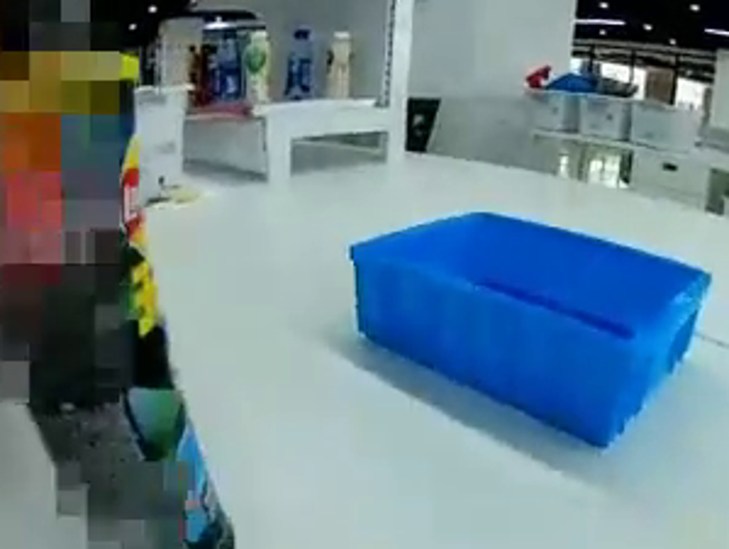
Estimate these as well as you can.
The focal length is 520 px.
Seen from the camera, the surface at x=522, y=84 lies further off than the blue box at x=527, y=318 by about 2.740 meters.
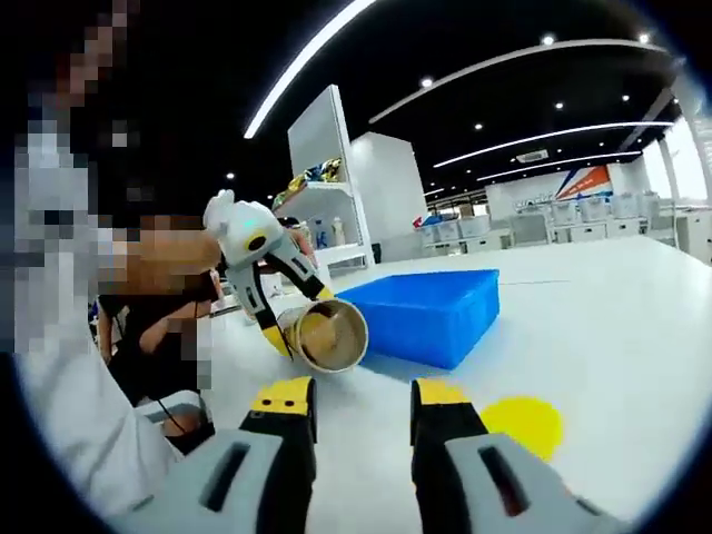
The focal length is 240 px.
Seen from the camera, the surface at x=269, y=247 lies further off than the yellow lid at x=523, y=424 by about 0.165 meters.
